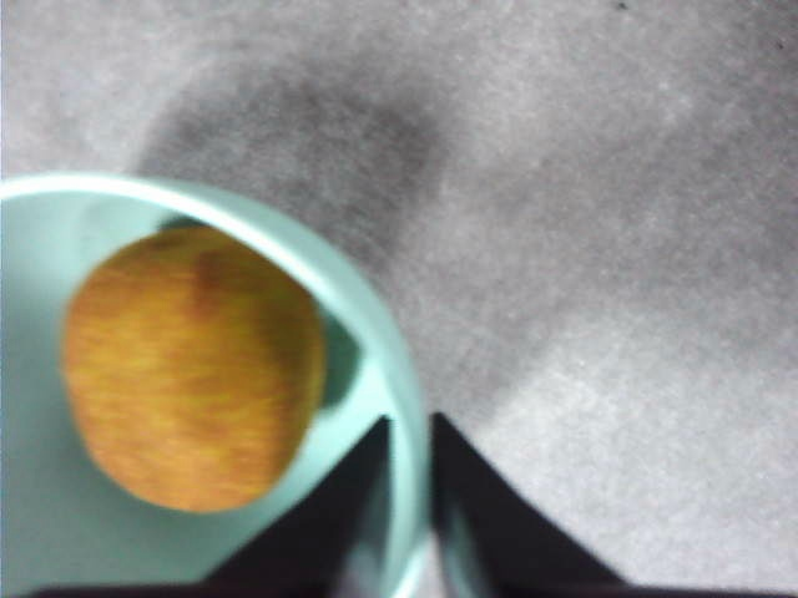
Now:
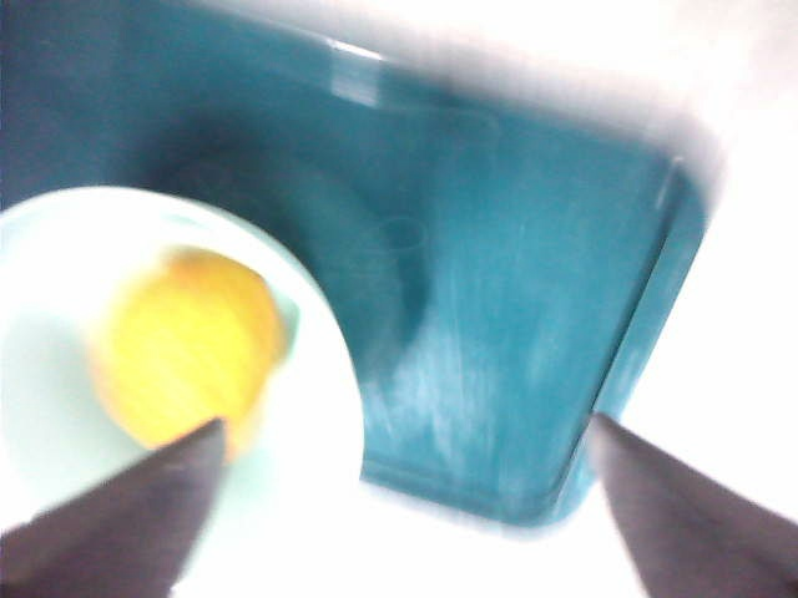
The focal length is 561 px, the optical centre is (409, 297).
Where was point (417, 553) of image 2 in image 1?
out of view
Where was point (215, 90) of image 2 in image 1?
out of view
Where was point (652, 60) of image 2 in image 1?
out of view
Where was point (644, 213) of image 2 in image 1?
out of view
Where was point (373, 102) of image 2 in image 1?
out of view
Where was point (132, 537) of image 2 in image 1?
on the gripper
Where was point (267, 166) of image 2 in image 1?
out of view
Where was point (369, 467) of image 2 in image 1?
out of view
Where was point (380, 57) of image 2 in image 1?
out of view
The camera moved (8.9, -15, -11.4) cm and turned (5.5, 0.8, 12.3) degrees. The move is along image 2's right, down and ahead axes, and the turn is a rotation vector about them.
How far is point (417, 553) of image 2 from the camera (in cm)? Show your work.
In image 1: out of view, so can't triangulate
Estimated depth: about 24.6 cm
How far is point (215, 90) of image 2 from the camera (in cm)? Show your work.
In image 1: out of view, so can't triangulate
Estimated depth: about 18.7 cm
